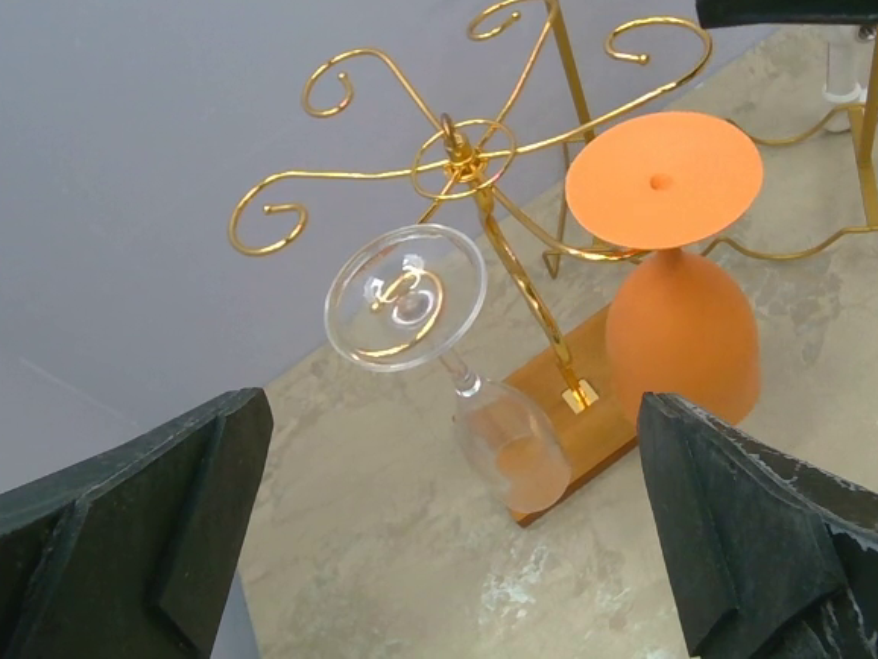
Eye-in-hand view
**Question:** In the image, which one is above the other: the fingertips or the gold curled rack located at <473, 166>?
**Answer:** the gold curled rack located at <473, 166>

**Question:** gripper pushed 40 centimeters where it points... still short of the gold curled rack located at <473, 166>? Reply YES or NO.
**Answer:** NO

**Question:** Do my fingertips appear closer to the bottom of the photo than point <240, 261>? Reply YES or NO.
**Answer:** YES

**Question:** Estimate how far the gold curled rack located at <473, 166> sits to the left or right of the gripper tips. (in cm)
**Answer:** 0.2 right

